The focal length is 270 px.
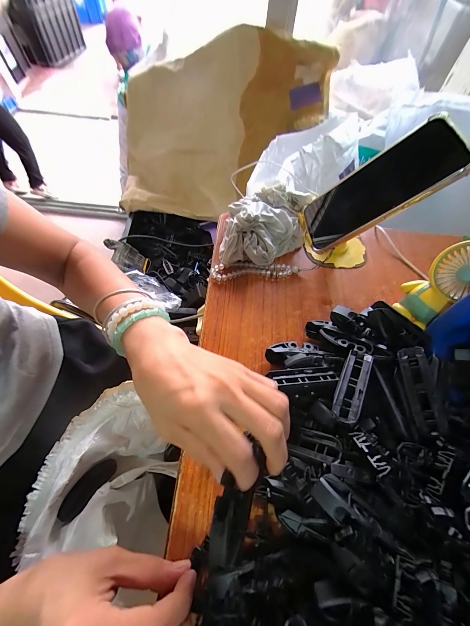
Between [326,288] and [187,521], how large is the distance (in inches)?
11.38

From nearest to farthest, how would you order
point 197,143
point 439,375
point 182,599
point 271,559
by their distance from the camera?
point 182,599 → point 271,559 → point 439,375 → point 197,143

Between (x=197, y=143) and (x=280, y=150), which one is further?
(x=197, y=143)

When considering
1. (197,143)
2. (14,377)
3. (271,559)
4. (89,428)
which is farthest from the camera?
(197,143)

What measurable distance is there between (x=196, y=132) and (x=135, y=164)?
24.4 cm

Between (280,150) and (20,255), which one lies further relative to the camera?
(280,150)

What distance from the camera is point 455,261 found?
285 mm

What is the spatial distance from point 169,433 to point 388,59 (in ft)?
4.907

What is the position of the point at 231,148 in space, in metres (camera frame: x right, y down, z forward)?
(-0.012, -0.506, 0.818)

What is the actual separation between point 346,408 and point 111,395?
265mm

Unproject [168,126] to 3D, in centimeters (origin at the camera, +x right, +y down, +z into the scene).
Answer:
(-21.9, -61.2, 87.4)

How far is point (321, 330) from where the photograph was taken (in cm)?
28.8

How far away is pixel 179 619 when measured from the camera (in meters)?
0.160

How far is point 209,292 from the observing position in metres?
0.335

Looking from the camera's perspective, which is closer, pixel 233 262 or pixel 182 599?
pixel 182 599

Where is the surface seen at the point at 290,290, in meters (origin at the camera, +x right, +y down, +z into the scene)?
(0.071, -0.029, 0.345)

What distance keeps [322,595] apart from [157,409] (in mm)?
163

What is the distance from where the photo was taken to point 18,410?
27.0cm

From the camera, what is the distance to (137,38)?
1829 mm

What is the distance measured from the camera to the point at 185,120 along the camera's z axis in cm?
86.6

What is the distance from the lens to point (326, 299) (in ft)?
1.118

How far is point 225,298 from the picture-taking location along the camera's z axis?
13.01 inches

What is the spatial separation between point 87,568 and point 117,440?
0.173m
